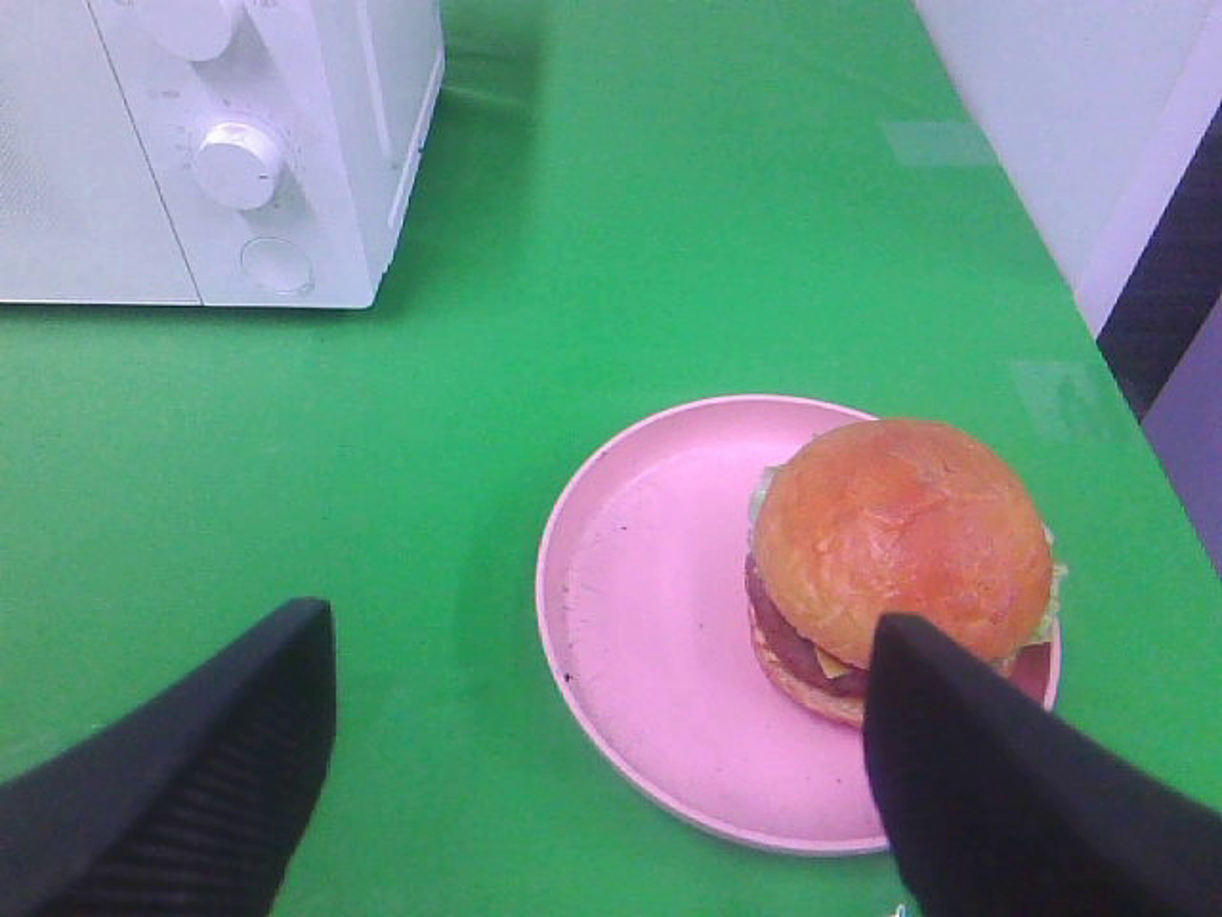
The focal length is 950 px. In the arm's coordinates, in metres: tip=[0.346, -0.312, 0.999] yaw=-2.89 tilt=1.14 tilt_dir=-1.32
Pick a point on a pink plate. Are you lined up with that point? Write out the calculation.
Pink plate: pixel (650, 610)
Where the gripper would land if lowered vertically: below the image
Gap right in the image ≈ 0.024 m
Gap up in the image ≈ 0.167 m
Image right, in the arm's axes = (cos(yaw), sin(yaw)) = (cos(-2.89), sin(-2.89)) = (-0.969, -0.249)
Image up, in the arm's axes = (-sin(yaw), cos(yaw)) = (0.249, -0.969)
Move = gap right * image right + gap up * image up = 0.024 * (-0.969, -0.249) + 0.167 * (0.249, -0.969) = (0.018, -0.168) m
Goal = tip + move = (0.346, -0.312) + (0.018, -0.168) = (0.364, -0.480) m
Distance to move = sqrt(0.018^2 + (-0.168)^2) = 0.169 m
Lined up (within 0.02 m)? 0.169 >= 0.02, so no
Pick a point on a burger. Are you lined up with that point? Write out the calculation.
Burger: pixel (900, 556)
Where the gripper would land if lowered vertically: below the image
Gap right in the image ≈ 0.101 m
Gap up in the image ≈ 0.128 m
Image right, in the arm's axes = (cos(yaw), sin(yaw)) = (cos(-2.89), sin(-2.89)) = (-0.969, -0.249)
Image up, in the arm's axes = (-sin(yaw), cos(yaw)) = (0.249, -0.969)
Move = gap right * image right + gap up * image up = 0.101 * (-0.969, -0.249) + 0.128 * (0.249, -0.969) = (-0.066, -0.149) m
Goal = tip + move = (0.346, -0.312) + (-0.066, -0.149) = (0.280, -0.461) m
Distance to move = sqrt((-0.066)^2 + (-0.149)^2) = 0.163 m
Lined up (within 0.02 m)? 0.163 >= 0.02, so no
